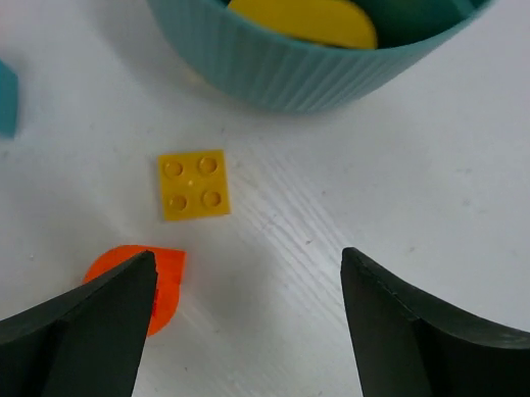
Does the round teal dish at (418, 0) sit right of your fingertips? Yes or no? yes
To reach the yellow lego at (193, 178), which vertical direction in the picture must the round teal dish at (418, 0) travel? down
Which horizontal direction does the round teal dish at (418, 0) take toward the yellow lego at (193, 178) in this image, right or left? left
